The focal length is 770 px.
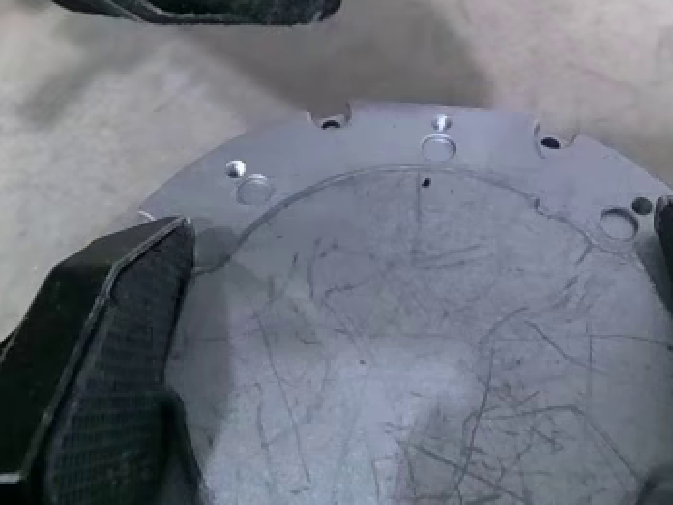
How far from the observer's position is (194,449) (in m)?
0.089

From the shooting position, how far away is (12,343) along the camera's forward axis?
71mm

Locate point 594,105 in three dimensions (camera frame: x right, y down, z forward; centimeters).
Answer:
(5.7, -3.2, 16.3)

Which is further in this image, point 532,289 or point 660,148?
point 660,148

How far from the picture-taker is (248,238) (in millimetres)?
106

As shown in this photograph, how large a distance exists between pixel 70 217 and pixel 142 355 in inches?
3.41

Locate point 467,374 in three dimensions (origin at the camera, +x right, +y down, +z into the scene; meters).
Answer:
(0.015, 0.014, 0.091)

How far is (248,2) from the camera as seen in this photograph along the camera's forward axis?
0.080 metres

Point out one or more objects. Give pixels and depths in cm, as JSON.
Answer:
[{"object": "lid", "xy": [416, 329], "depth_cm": 9.5}]

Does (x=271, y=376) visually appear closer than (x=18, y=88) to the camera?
Yes

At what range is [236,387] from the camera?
0.305ft

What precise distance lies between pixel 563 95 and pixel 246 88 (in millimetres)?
72

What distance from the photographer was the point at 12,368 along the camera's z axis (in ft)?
0.224

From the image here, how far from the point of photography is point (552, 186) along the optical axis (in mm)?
110

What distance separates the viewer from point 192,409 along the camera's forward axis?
0.301 ft

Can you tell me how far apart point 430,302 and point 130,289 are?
0.121 ft

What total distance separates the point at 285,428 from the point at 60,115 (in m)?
0.117

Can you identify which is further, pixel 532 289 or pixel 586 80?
pixel 586 80
